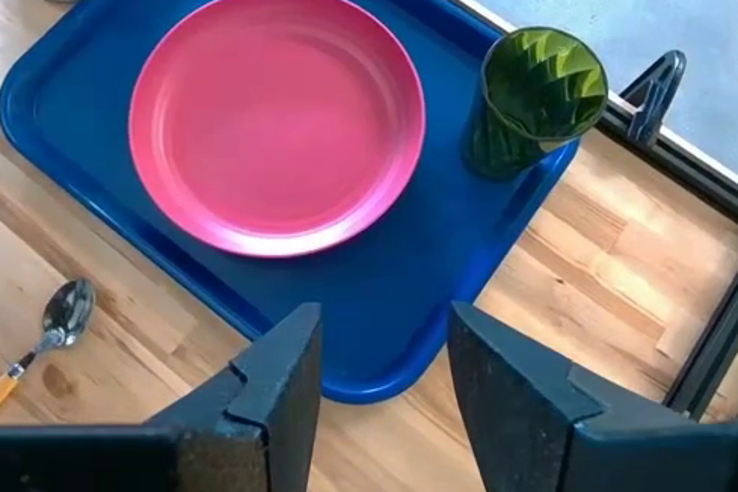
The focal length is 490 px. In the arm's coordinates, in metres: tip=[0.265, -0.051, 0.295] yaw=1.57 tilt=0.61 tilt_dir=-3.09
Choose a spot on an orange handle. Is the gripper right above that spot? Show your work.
Orange handle: at (0, 390)
Going straight down, the gripper lands at: (368, 352)
Error right in the image ≈ -0.301 m
Error up in the image ≈ -0.033 m
Image right, in the arm's axes = (cos(yaw), sin(yaw)) = (cos(1.57), sin(1.57)) = (0.001, 1.000)
Image up, in the arm's axes = (-sin(yaw), cos(yaw)) = (-1.000, 0.001)
Move = error right · image right + error up · image up = -0.301 · (0.001, 1.000) + (-0.033) · (-1.000, 0.001) = (0.033, -0.301) m
New position = tip + move = (0.265, -0.051) + (0.033, -0.301) = (0.298, -0.352) m
Distance to move = √(0.033² + (-0.301)²) = 0.303 m
Lined up (within 0.02 m)? 0.303 ≥ 0.02, so no
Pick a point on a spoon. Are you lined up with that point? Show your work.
Spoon: at (68, 310)
Going straight down, the gripper lands at: (368, 352)
Error right in the image ≈ -0.250 m
Error up in the image ≈ 0.032 m
Image right, in the arm's axes = (cos(yaw), sin(yaw)) = (cos(1.57), sin(1.57)) = (0.001, 1.000)
Image up, in the arm's axes = (-sin(yaw), cos(yaw)) = (-1.000, 0.001)
Move = error right · image right + error up · image up = -0.250 · (0.001, 1.000) + 0.032 · (-1.000, 0.001) = (-0.032, -0.250) m
New position = tip + move = (0.265, -0.051) + (-0.032, -0.250) = (0.233, -0.301) m
Distance to move = √((-0.032)² + (-0.250)²) = 0.252 m
Lined up (within 0.02 m)? 0.252 ≥ 0.02, so no
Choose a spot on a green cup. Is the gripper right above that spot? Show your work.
Green cup: at (541, 100)
Going straight down, the gripper lands at: (368, 352)
Error right in the image ≈ 0.143 m
Error up in the image ≈ 0.203 m
Image right, in the arm's axes = (cos(yaw), sin(yaw)) = (cos(1.57), sin(1.57)) = (0.001, 1.000)
Image up, in the arm's axes = (-sin(yaw), cos(yaw)) = (-1.000, 0.001)
Move = error right · image right + error up · image up = 0.143 · (0.001, 1.000) + 0.203 · (-1.000, 0.001) = (-0.203, 0.143) m
New position = tip + move = (0.265, -0.051) + (-0.203, 0.143) = (0.062, 0.092) m
Distance to move = √((-0.203)² + 0.143²) = 0.248 m
Lined up (within 0.02 m)? 0.248 ≥ 0.02, so no
